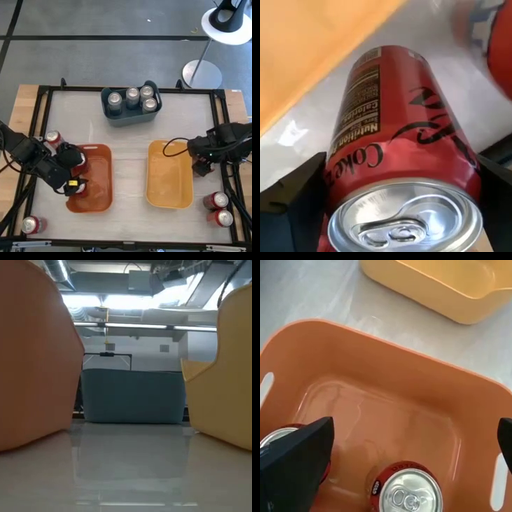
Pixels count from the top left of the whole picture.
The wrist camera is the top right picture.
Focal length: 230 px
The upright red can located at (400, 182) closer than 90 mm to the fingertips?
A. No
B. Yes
B
